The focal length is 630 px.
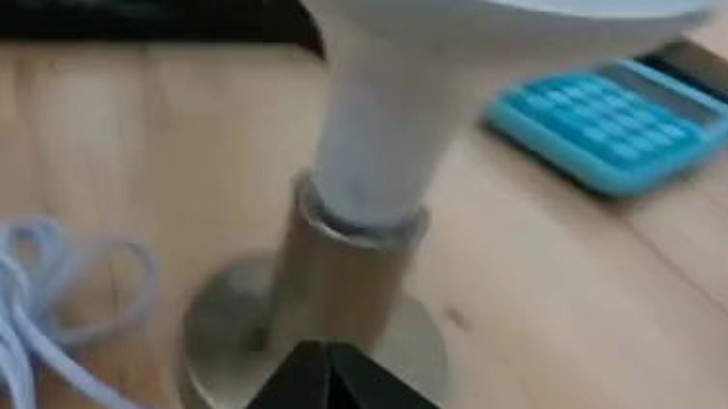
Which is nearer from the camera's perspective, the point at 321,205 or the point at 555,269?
the point at 321,205

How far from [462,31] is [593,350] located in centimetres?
20.1

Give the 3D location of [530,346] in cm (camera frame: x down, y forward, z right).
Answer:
(5.8, 26.4, 6.6)

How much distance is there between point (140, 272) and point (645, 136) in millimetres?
300

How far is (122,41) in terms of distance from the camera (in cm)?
40.7

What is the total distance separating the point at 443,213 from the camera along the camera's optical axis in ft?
1.08

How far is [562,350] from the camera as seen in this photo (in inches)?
10.48

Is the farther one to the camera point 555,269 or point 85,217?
point 555,269

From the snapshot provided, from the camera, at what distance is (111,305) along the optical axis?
226mm

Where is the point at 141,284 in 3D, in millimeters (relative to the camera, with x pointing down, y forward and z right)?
(32, 239, -89)

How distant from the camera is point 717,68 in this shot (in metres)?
0.59

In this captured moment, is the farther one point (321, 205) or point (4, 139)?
point (4, 139)

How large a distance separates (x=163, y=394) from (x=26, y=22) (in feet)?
0.92

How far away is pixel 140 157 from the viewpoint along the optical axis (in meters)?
0.31

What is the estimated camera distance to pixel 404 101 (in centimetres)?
13.4

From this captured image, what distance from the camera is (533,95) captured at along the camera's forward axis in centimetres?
40.6

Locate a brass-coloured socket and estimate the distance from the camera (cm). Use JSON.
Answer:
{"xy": [344, 286], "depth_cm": 17.7}

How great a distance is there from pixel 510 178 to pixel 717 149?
180 mm
